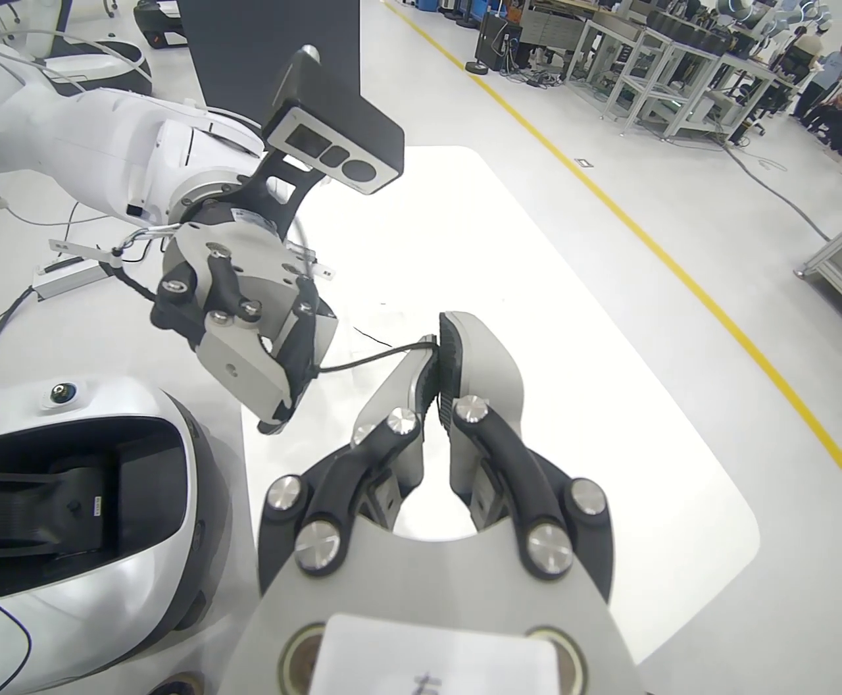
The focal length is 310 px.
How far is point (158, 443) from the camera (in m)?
0.671
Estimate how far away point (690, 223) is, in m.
2.345
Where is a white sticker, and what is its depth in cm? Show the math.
Position in the image: (241, 216)
Edges: (231, 211), (276, 227)
Apparent size = sqrt((276 - 231)^2 + (227 - 211)^2) = 48 px
Actual size: about 2.9 cm
Distance = focal length * actual size / apparent size = 310 * 2.9 / 48 = 18.7 cm
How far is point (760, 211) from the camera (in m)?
2.714
